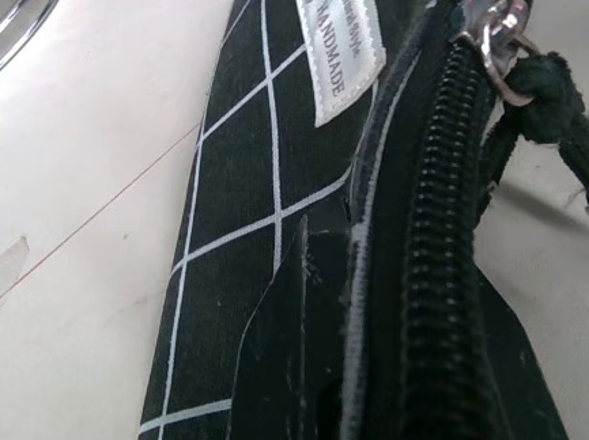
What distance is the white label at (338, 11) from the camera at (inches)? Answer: It's about 5.0 in away.
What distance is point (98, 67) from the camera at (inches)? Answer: It's about 10.5 in away.
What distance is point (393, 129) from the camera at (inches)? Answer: It's about 2.8 in away.
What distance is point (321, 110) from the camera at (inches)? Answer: It's about 4.8 in away.
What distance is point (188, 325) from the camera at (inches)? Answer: It's about 5.8 in away.
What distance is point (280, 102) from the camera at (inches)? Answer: It's about 5.6 in away.
